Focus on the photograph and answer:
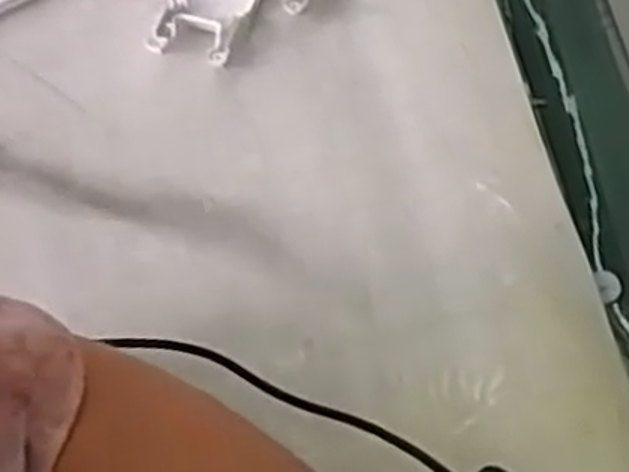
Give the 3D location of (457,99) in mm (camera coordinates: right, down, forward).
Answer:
(67, -64, 490)

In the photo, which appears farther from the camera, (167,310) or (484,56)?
(484,56)

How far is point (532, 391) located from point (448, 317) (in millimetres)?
48

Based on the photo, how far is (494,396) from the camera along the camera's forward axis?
402mm

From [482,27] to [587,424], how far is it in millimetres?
208

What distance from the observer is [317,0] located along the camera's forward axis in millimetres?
512

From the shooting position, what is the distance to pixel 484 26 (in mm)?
508

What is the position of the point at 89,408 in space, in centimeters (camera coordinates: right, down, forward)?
(-7.2, 5.5, 34.3)

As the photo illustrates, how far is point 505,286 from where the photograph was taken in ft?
1.43

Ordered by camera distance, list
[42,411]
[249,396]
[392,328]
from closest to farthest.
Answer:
[42,411], [249,396], [392,328]

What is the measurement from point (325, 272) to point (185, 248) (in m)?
0.06

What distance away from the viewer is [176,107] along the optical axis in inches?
19.87

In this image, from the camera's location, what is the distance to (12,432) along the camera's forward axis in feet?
1.07

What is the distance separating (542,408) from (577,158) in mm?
125

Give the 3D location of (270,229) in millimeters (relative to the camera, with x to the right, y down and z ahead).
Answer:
(-19, -3, 465)

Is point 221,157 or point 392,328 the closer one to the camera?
point 392,328

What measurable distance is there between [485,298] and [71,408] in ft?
0.59

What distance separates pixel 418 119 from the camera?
487 mm

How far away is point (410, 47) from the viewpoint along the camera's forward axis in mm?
504

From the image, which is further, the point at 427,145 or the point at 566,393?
the point at 427,145

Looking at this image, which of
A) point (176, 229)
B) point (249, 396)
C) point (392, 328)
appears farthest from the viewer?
point (176, 229)

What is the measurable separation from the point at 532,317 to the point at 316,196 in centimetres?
11.4

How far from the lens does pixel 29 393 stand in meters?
0.33
